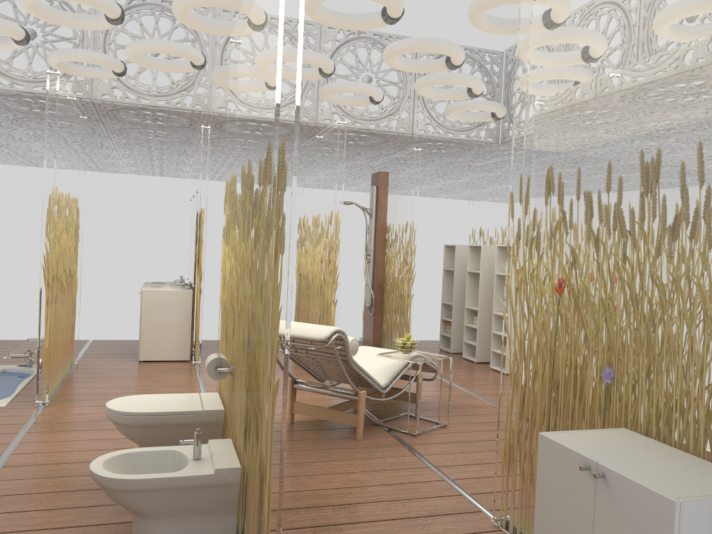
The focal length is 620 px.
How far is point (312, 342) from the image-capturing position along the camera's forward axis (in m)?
4.35

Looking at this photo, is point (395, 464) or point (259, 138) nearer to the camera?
point (259, 138)

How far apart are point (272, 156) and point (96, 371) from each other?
4.82m

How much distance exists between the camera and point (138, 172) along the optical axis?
1302 centimetres

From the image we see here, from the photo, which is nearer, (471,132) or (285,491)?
(285,491)

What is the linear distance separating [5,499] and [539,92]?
10.7ft

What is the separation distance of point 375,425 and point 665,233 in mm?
3066

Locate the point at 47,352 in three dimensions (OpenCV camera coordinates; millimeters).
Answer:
(-2398, 662, 4795)

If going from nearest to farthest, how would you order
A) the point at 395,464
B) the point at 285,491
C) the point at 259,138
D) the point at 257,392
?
the point at 257,392
the point at 259,138
the point at 285,491
the point at 395,464

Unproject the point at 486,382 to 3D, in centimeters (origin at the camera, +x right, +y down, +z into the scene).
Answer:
(137, 122, 650)

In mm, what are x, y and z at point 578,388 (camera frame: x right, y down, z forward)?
(891, 485, 2465)

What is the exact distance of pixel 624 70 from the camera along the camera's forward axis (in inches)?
89.9

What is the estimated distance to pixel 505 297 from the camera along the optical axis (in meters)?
3.01

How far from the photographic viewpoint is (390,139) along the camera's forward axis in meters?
7.99

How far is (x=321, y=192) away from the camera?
6.62m

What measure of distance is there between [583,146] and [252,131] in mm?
1397

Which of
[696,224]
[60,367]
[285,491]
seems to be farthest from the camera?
[60,367]

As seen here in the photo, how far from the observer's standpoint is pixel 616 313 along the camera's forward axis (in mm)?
2278

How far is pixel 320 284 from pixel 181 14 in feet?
9.83

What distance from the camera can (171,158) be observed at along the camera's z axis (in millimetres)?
10768

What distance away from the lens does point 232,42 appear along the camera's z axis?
3712mm

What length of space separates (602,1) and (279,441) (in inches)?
82.2
